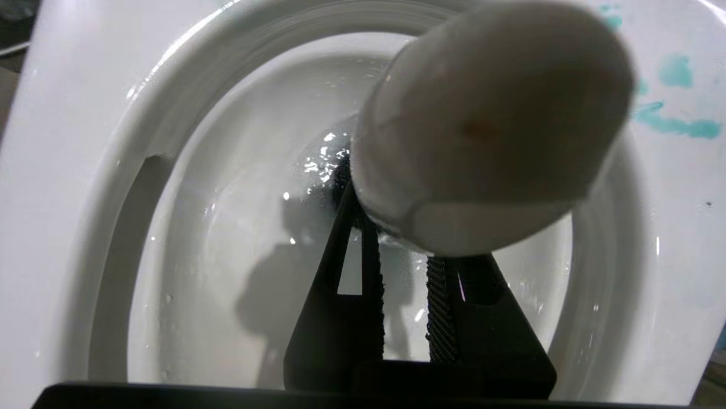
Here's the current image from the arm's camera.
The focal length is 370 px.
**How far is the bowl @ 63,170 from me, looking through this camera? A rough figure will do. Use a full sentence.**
In this image, the depth of the bowl @ 63,170 is roughly 17 cm.

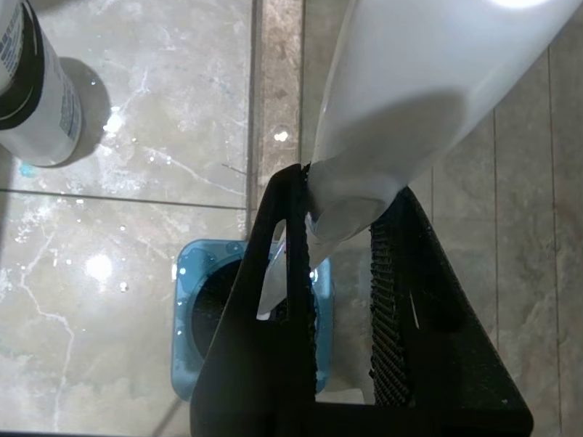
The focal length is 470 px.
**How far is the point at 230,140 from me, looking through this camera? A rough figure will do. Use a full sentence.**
In this image, the depth of the point at 230,140 is roughly 49 cm.

